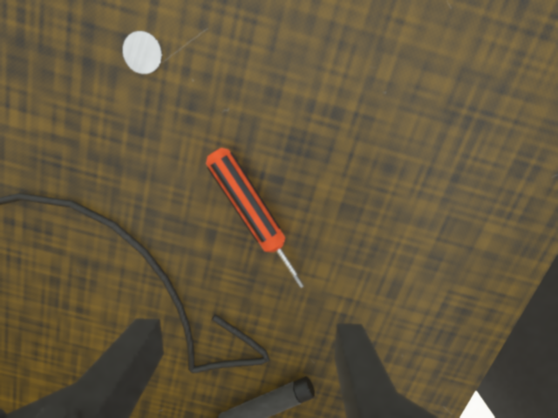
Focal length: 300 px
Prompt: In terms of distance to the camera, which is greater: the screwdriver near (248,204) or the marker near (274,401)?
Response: The marker

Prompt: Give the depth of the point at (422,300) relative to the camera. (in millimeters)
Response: About 206 mm

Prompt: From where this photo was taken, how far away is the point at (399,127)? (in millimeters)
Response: About 176 mm

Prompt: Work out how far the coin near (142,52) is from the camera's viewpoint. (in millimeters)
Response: About 168 mm

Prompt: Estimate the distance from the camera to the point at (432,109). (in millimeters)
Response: About 172 mm

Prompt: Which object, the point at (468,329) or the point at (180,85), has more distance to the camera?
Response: The point at (468,329)

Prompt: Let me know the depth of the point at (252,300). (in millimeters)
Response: About 211 mm

